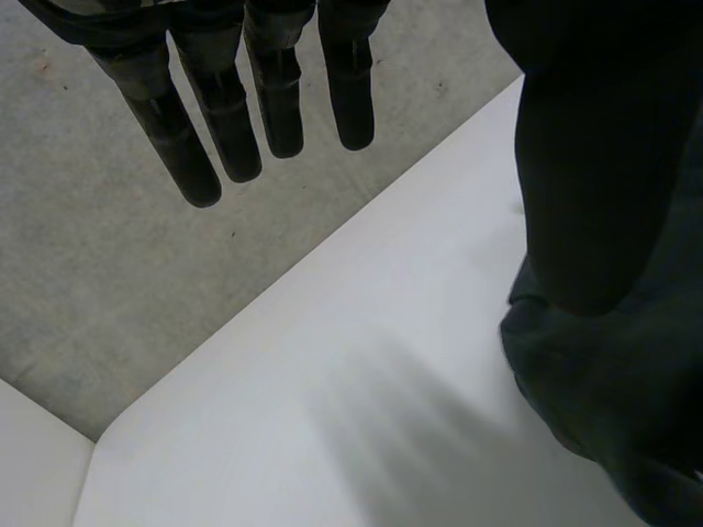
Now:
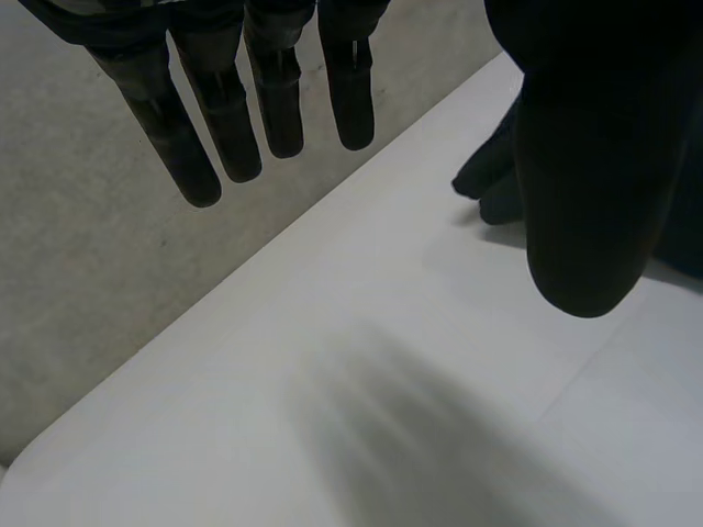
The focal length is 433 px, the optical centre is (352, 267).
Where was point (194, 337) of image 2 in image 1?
[266, 325]
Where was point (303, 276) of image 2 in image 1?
[374, 267]
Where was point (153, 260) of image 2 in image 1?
[223, 251]
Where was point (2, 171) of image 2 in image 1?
[93, 167]
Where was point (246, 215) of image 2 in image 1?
[311, 207]
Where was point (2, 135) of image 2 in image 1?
[93, 133]
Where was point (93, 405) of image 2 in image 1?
[171, 387]
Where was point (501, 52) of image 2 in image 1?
hidden
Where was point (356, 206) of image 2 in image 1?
[423, 199]
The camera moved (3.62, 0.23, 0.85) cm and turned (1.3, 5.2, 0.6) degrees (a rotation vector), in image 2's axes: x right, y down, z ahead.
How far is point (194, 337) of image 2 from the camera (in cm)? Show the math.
Match in image 1: (266, 325)
Lens distortion: small
Without the rotation = (266, 325) rotated by (-1.3, -5.2, -0.6) degrees = (225, 338)
Parallax in x = 225 − 194 = 31 px
Pixels from centre = 225 − 352 = -127 px
Depth = (focal length × move right − pixels from centre × move ahead) / parallax = (433 × 3.62 − (-127) × 0.85) / 31 = (1567.46 − (-107.95)) / 31 = 1675.41 / 31 = 54.0 cm
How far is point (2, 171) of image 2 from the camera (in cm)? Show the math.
Match in image 1: (93, 167)
Lens distortion: small
Without the rotation = (93, 167) rotated by (-1.3, -5.2, -0.6) degrees = (37, 175)
Parallax in x = 37 − 2 = 35 px
Pixels from centre = 37 − 352 = -315 px
Depth = (focal length × move right − pixels from centre × move ahead) / parallax = (433 × 3.62 − (-315) × 0.85) / 35 = (1567.46 − (-267.75)) / 35 = 1835.21 / 35 = 52.4 cm
